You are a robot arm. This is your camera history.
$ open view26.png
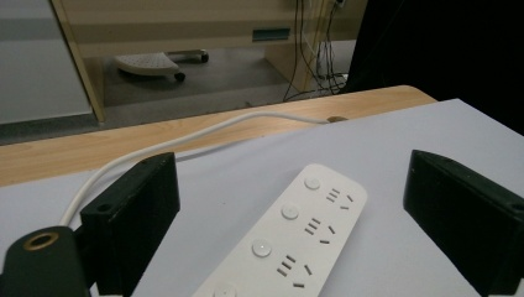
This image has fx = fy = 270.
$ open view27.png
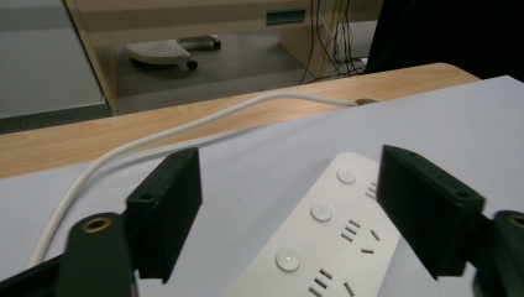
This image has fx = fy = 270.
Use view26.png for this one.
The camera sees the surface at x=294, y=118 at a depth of thirty-seven centimetres.
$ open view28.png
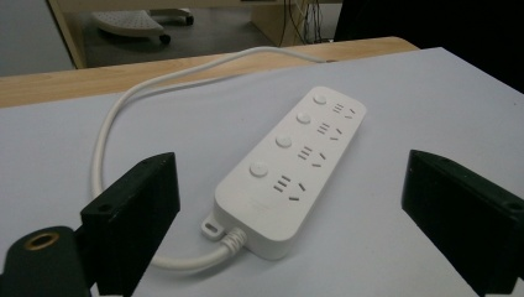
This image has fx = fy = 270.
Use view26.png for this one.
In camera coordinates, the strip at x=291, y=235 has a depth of twenty-one centimetres.
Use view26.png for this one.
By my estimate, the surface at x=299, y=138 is thirty-six centimetres from the camera.
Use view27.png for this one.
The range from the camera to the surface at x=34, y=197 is twenty-two centimetres.
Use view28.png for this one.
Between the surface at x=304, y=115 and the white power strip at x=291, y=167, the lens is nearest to the white power strip at x=291, y=167.
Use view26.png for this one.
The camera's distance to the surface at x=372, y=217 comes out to twenty-seven centimetres.
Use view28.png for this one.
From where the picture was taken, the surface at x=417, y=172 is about nine centimetres away.
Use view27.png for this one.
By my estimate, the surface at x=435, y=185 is seven centimetres from the camera.
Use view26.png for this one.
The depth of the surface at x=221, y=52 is two hundred thirteen centimetres.
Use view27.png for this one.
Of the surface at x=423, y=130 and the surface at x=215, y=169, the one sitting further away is the surface at x=423, y=130.
